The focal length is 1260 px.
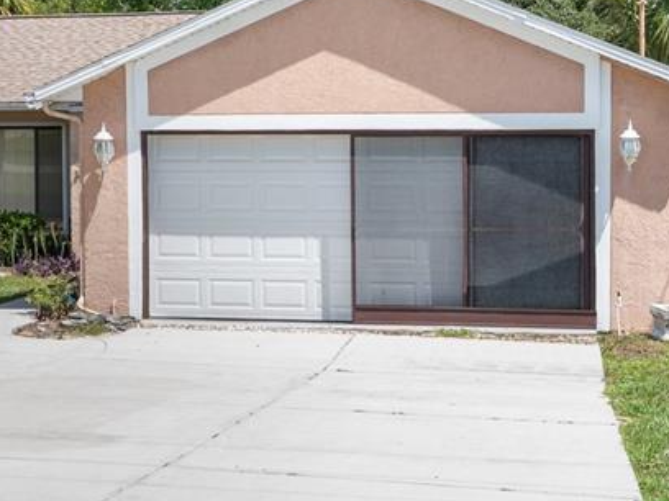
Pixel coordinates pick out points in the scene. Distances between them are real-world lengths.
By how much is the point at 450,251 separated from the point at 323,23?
9.36 ft

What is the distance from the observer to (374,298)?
46.3 feet

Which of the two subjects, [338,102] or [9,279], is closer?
[338,102]

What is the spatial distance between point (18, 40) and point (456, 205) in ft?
38.4

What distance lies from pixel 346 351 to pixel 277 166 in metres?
2.66

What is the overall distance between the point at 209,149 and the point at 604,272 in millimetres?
4603

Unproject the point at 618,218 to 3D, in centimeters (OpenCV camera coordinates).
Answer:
(298, -34, 1327)

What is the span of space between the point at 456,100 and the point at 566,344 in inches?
110

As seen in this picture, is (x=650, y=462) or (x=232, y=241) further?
(x=232, y=241)

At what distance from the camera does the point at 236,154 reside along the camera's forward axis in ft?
47.0

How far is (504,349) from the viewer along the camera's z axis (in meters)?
12.7

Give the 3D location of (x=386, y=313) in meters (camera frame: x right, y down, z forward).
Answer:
(0.57, 0.69, 14.01)

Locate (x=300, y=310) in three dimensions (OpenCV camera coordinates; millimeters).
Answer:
(-383, 668, 14309)

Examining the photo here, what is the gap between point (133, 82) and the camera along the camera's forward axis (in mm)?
14078

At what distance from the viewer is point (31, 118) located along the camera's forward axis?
806 inches

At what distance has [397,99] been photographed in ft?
44.4

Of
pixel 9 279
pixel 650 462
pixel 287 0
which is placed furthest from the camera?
pixel 9 279

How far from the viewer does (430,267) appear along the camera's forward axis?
13.9 metres

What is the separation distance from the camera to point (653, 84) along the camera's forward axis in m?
13.1

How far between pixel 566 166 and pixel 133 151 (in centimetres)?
480

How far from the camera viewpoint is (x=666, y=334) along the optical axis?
13.1 meters

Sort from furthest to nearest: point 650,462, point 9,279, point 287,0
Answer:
1. point 9,279
2. point 287,0
3. point 650,462

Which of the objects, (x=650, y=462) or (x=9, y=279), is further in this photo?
(x=9, y=279)
